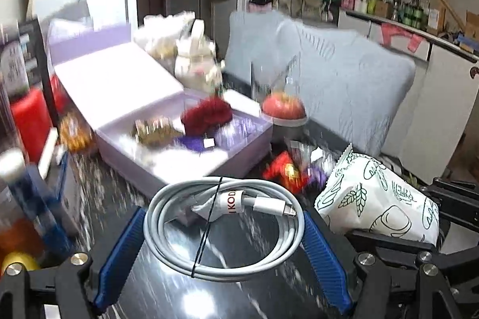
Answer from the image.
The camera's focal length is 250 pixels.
To pick up the red apple at <280, 105>, how wide is it across (metres)? A rough figure will do.
Answer: 0.08
How far is the red apple at <280, 105> to the box at <111, 79> (metres)? A rough figure will do.
Answer: 0.34
